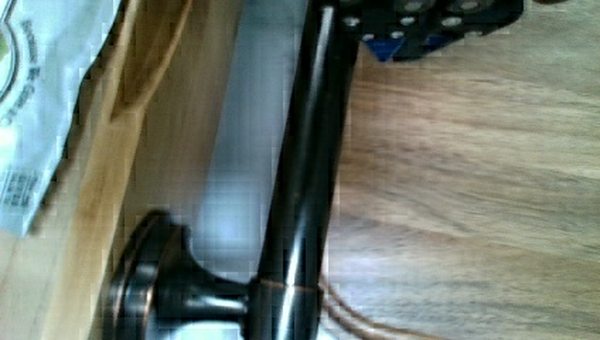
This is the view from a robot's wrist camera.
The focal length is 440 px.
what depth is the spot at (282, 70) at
About 24.9 centimeters.
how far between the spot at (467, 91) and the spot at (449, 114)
Estimated: 1.6 centimeters.
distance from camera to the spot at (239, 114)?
I'd estimate 24.5 centimeters.
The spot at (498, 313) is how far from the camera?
About 21.2 centimeters.
